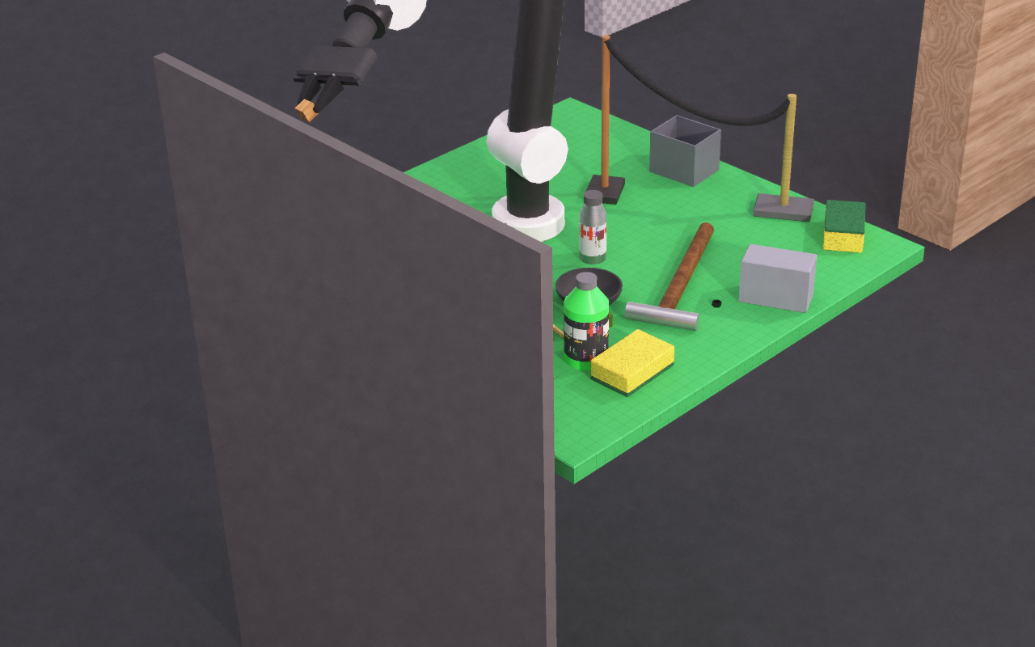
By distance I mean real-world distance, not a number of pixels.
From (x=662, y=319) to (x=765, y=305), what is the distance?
171mm

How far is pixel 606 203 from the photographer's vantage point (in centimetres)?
285.8

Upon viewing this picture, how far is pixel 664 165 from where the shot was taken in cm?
292.2

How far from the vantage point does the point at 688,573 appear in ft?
10.90

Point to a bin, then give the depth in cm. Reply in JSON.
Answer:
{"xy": [685, 150], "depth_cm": 287.7}

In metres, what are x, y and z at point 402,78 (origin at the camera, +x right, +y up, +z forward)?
(-0.362, 0.768, 5.273)

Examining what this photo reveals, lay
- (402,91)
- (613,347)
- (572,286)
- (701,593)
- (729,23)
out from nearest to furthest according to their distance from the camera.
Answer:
(613,347) < (572,286) < (701,593) < (402,91) < (729,23)

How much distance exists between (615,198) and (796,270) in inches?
16.91

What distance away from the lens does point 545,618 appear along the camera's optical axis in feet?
7.66

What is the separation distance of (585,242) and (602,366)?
1.112 feet

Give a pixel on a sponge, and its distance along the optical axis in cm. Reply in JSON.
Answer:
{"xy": [844, 226], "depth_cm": 269.9}

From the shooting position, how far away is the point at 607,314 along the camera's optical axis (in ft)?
7.93

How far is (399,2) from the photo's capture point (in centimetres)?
253.7

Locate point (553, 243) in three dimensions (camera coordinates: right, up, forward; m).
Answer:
(0.059, 0.130, 2.751)

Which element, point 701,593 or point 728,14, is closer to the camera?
point 701,593

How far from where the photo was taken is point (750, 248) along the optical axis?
2.58 metres

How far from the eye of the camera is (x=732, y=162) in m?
4.76

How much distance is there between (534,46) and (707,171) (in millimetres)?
470

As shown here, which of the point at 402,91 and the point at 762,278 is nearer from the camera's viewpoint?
the point at 762,278
